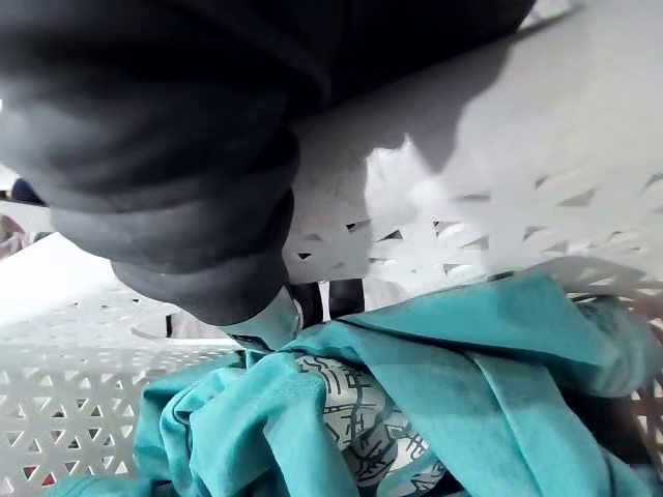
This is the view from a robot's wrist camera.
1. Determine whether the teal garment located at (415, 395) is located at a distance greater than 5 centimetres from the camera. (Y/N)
Y
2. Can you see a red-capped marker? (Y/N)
N
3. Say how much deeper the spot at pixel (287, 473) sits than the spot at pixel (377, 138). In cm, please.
3.5 centimetres
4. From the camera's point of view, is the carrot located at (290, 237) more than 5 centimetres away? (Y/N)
Not found
